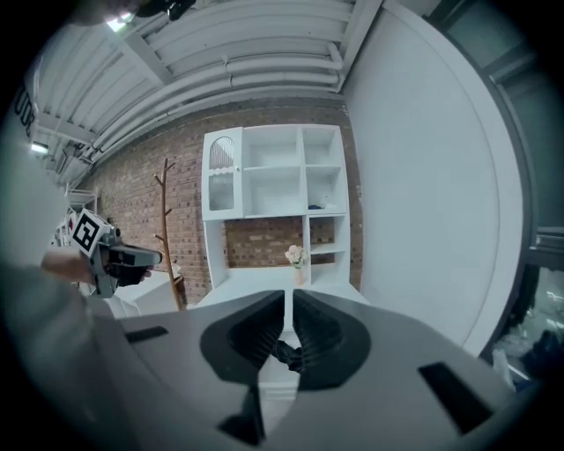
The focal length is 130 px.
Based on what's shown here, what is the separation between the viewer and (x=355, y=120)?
1039 mm

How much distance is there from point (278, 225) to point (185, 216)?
93.1 cm

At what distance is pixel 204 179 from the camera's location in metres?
0.815

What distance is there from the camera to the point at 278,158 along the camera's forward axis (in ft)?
3.474

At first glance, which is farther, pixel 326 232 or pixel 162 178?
pixel 326 232

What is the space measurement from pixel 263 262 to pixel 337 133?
1.230 m

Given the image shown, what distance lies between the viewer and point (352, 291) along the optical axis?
0.768 metres

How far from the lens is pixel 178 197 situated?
1.142 meters

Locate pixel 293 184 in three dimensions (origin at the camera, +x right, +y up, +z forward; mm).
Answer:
(72, 330, 1071)

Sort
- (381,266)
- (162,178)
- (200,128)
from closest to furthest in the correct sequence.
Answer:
(162,178)
(381,266)
(200,128)

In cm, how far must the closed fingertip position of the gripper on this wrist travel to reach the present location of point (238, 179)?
83.8

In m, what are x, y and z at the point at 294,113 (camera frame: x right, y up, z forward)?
(0.107, 1.143, 1.133)

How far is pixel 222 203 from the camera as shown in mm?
833

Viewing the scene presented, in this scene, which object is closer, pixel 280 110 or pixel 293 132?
pixel 293 132

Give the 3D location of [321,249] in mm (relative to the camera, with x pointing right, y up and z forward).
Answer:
(263, -180, 923)

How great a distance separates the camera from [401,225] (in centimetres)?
70.2

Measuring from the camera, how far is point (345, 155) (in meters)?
1.160

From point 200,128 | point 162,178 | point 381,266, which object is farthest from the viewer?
point 200,128

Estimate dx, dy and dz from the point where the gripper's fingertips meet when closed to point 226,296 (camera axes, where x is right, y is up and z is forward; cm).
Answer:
(-37.8, -42.3, 67.4)

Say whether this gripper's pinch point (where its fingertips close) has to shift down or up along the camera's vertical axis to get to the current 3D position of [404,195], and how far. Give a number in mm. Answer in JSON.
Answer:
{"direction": "up", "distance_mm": 231}

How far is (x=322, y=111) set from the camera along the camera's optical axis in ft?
3.731

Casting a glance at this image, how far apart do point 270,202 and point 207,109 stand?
1.368 meters

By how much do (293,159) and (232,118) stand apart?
0.844 m

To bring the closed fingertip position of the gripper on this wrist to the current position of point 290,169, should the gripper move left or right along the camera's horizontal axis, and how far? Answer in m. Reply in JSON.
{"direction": "right", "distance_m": 0.049}

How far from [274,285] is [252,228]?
0.521 m

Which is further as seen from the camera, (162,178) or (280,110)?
(280,110)

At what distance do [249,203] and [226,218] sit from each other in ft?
0.742
